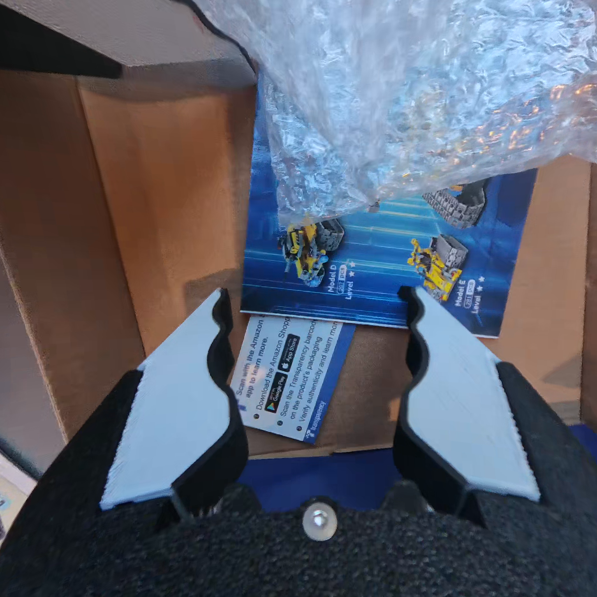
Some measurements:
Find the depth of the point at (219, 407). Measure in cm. 7.7
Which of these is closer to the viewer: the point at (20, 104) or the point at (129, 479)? point at (129, 479)
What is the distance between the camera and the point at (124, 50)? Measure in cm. 9.0
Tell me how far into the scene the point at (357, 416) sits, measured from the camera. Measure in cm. 15.9
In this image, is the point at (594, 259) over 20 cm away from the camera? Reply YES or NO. NO
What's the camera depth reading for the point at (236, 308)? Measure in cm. 15.4
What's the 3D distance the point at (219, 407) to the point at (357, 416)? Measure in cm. 10.3
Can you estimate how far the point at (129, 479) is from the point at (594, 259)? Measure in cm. 19.3
